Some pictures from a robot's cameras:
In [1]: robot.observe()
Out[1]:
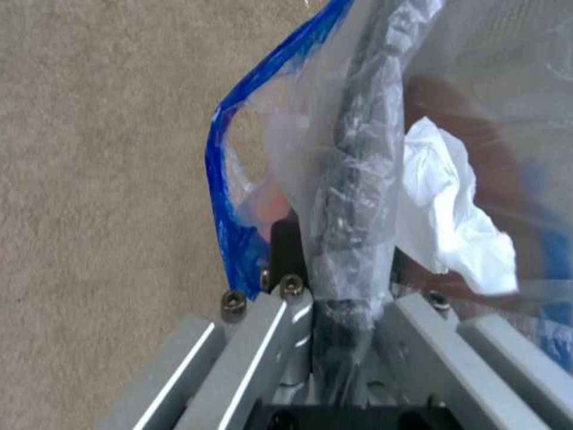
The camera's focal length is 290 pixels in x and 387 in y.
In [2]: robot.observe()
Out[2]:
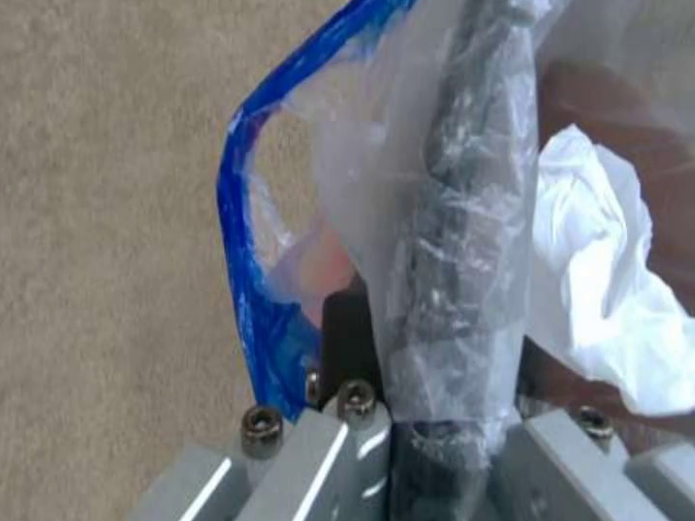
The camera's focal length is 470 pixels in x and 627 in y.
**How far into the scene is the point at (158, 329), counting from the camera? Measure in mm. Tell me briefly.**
The camera is 404 millimetres from the point at (158, 329).

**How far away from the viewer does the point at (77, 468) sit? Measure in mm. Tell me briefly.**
371 millimetres from the camera.

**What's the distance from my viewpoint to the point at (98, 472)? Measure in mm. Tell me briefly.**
It's 374 millimetres away.

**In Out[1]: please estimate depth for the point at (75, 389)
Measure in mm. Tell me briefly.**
The depth is 337 millimetres.

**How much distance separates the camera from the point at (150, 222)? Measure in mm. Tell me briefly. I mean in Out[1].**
Around 374 millimetres.

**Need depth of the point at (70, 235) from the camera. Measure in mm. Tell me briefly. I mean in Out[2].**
About 397 millimetres from the camera.

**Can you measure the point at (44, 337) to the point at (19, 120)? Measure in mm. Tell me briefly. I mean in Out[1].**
I'd say 199 millimetres.

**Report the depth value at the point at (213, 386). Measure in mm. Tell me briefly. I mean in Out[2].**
Maybe 405 millimetres.

